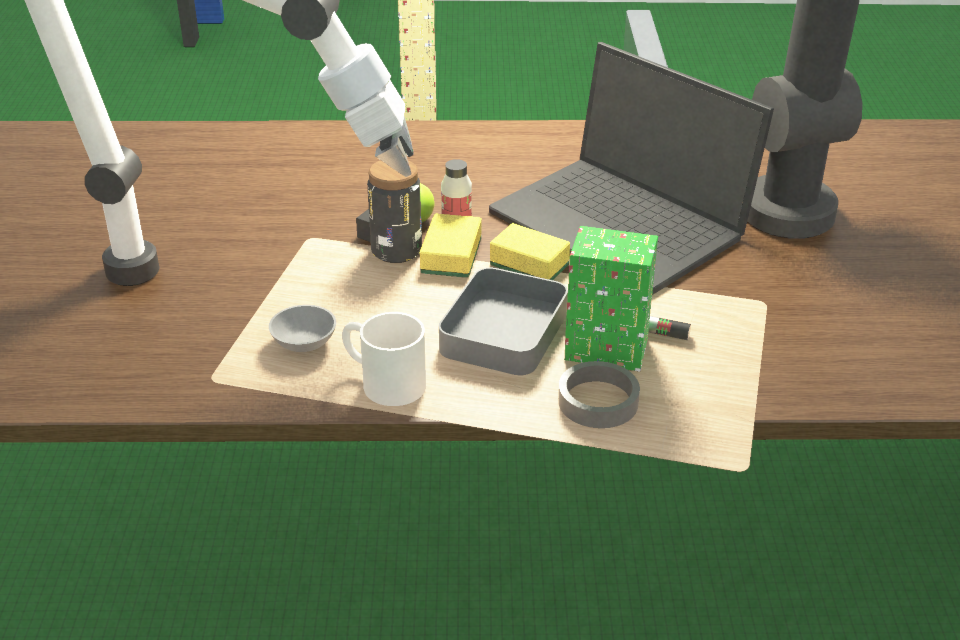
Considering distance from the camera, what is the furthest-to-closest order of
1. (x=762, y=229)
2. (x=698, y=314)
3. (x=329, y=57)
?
(x=762, y=229) → (x=698, y=314) → (x=329, y=57)

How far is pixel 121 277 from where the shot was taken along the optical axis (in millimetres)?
1597

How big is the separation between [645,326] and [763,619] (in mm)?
737

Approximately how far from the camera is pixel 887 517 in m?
2.128

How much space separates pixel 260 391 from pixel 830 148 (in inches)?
39.85

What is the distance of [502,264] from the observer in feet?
5.372

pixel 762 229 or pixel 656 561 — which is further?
pixel 656 561

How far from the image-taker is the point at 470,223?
1.673 metres

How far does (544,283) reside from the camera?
156.1 centimetres

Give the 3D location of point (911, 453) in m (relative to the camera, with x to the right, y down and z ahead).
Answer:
(0.800, 0.247, 2.262)

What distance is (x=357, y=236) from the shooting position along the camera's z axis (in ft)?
5.596

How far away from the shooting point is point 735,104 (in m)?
1.637

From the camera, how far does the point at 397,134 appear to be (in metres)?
1.493

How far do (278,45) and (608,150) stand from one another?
219.4cm

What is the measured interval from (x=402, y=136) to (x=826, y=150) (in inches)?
23.51

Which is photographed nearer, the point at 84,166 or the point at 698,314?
the point at 698,314

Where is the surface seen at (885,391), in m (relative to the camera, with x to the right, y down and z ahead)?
(0.477, 0.084, 1.435)
